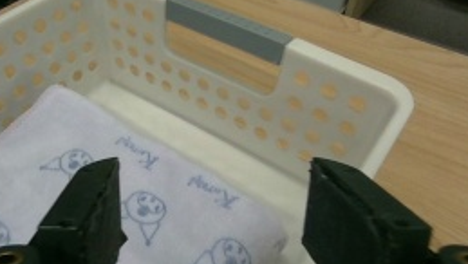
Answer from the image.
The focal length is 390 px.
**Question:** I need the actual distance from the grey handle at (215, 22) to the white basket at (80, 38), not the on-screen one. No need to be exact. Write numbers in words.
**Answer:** four inches

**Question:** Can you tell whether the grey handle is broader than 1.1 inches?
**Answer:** no

